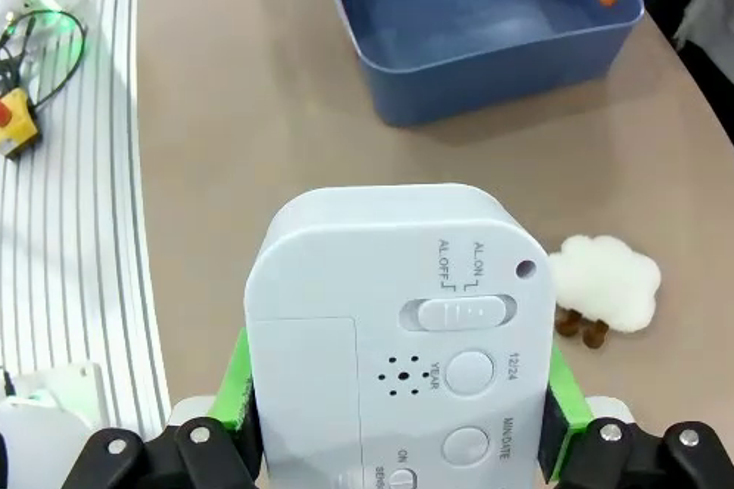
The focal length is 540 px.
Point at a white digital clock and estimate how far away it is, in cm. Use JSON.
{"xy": [403, 358], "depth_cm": 10.7}
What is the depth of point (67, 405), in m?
0.567
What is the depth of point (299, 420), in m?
0.110
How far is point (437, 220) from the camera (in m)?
0.104
